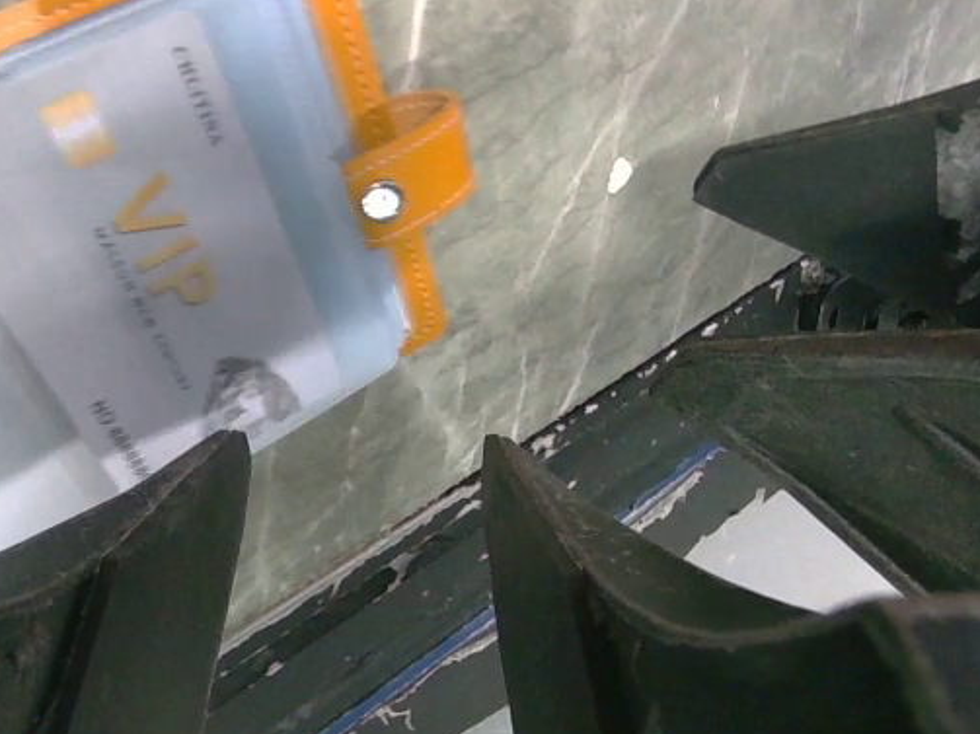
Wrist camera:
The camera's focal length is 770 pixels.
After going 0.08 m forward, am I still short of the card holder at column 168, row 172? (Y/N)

N.

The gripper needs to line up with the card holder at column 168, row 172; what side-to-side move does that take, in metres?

Left 0.043 m.

